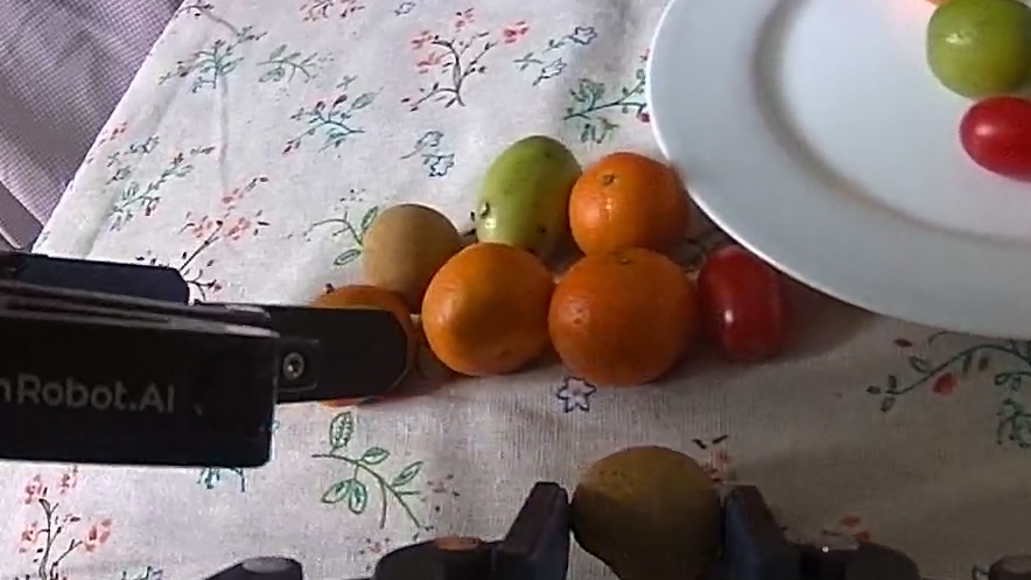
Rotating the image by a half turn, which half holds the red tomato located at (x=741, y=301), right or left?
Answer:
left
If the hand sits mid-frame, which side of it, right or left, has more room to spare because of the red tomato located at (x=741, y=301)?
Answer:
left
